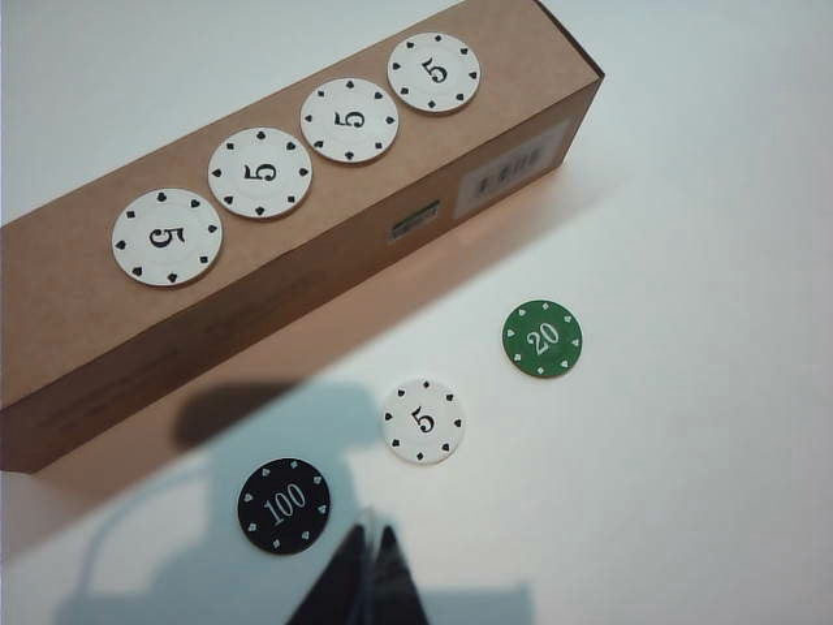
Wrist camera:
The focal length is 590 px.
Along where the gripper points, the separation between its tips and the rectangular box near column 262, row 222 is 14.6 centimeters.
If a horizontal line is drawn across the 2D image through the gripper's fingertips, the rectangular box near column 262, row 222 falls above it.
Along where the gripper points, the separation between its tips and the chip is 18.1 centimeters.
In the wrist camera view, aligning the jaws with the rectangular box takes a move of 5.4 centimeters left and 0.2 centimeters up.
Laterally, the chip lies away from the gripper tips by 6.4 centimeters right.
